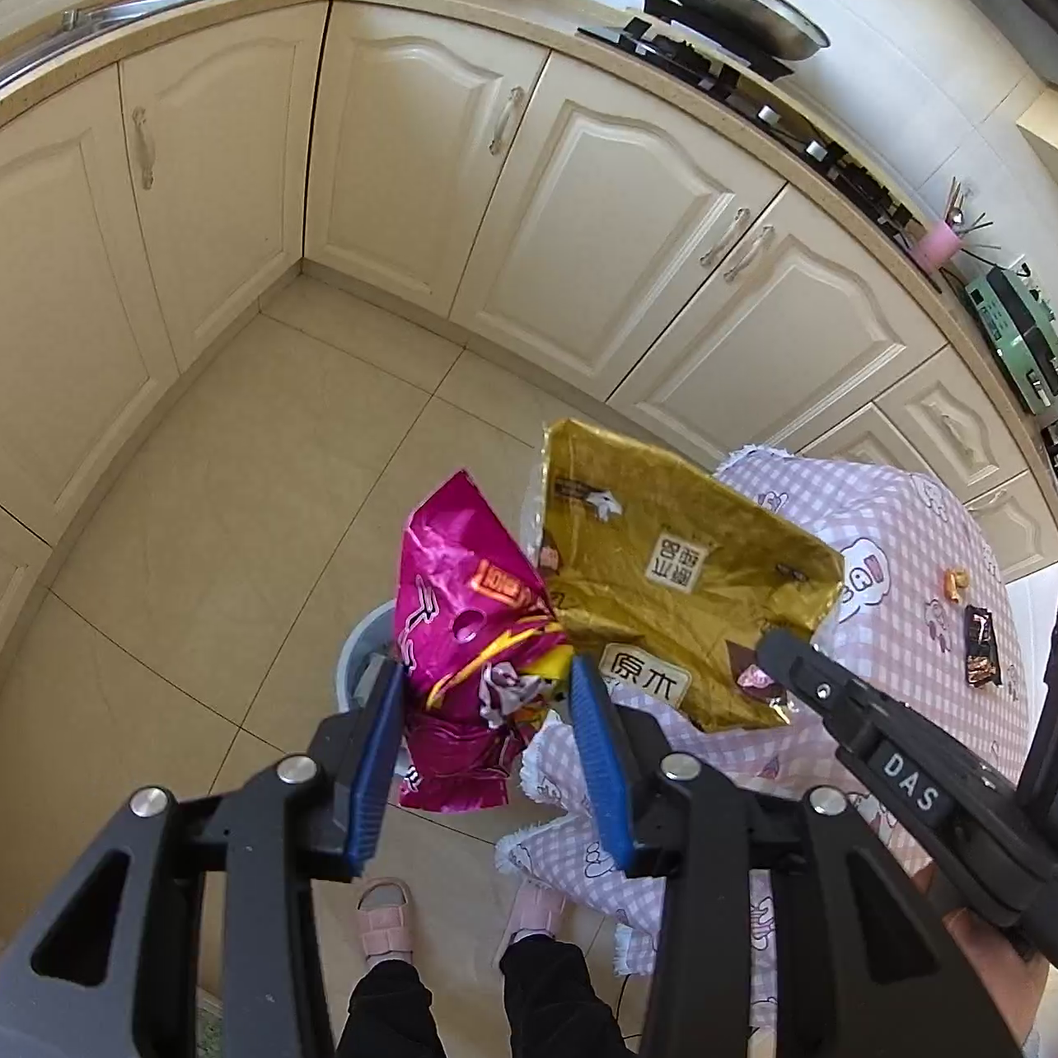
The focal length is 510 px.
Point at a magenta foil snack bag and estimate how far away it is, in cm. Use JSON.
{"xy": [482, 642], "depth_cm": 11.2}
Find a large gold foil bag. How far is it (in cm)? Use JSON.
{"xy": [666, 571], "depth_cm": 18.6}
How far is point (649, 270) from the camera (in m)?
0.774
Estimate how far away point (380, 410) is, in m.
1.040
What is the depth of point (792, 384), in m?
0.823
